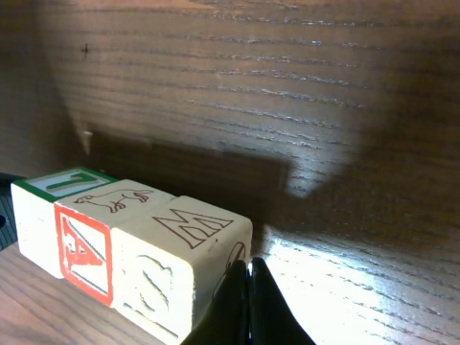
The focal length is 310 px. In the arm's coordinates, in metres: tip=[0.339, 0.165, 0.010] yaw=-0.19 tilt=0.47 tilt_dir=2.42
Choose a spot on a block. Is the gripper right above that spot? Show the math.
Block: at (38, 191)
Spot straight below the gripper: (264, 256)
Gap right in the picture ≈ -0.074 m
Gap up in the picture ≈ 0.023 m
Picture right, in the arm's axes = (cos(yaw), sin(yaw)) = (cos(-0.19), sin(-0.19)) = (0.982, -0.189)
Picture up, in the arm's axes = (-sin(yaw), cos(yaw)) = (0.189, 0.982)
Move = gap right · picture right + gap up · picture up = -0.074 · (0.982, -0.189) + 0.023 · (0.189, 0.982) = (-0.068, 0.037) m
Target = tip + move = (0.339, 0.165) + (-0.068, 0.037) = (0.271, 0.202) m
Length of the move = √((-0.068)² + 0.037²) = 0.077 m
Lined up (within 0.02 m)? 0.077 ≥ 0.02, so no
